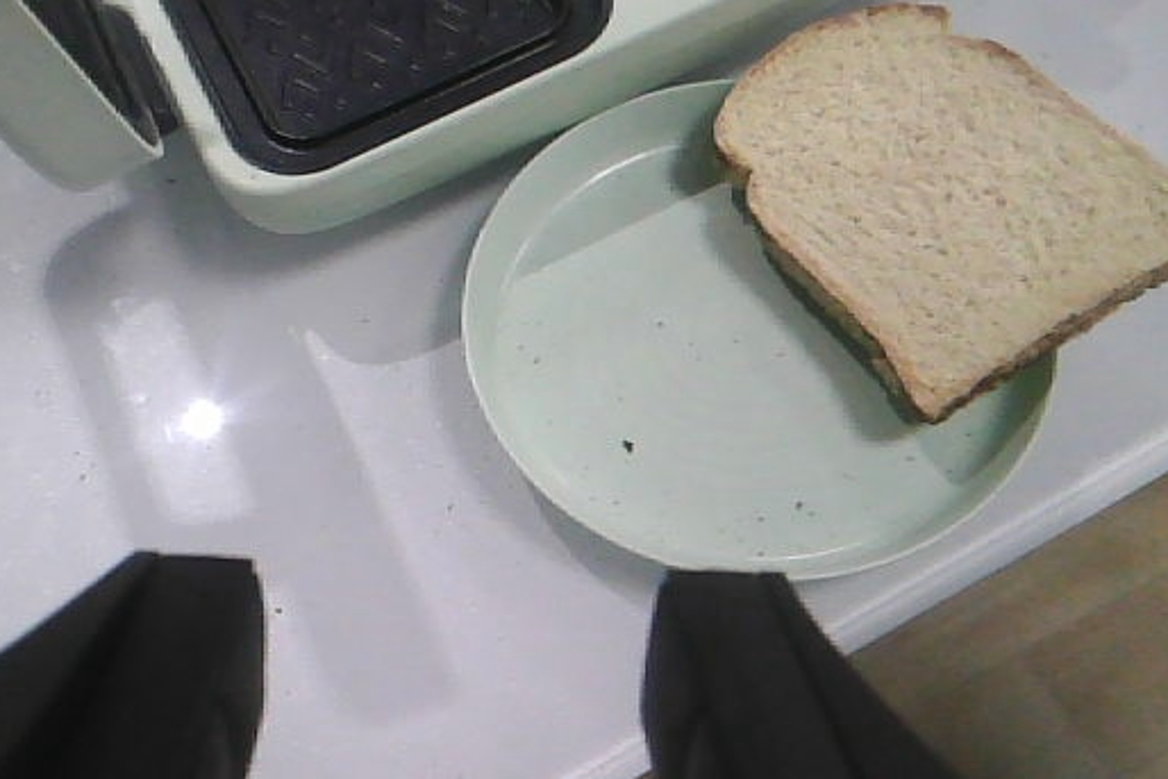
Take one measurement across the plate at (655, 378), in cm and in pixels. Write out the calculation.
Actual size ≈ 18.0 cm
Opposite edges: (511, 182), (930, 539)
Size in the image = √((930 − 511)² + (539 − 182)²) = 550 px
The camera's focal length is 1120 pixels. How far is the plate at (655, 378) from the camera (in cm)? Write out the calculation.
Depth = focal length × actual size / size in the image = 1120 × 18.0 / 550 = 36.7 cm
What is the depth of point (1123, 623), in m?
1.07
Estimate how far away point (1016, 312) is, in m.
0.35
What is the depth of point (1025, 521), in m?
0.35
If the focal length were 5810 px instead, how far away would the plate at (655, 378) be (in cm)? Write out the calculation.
Depth = focal length × actual size / size in the image = 5810 × 18.0 / 550 = 190.1 cm
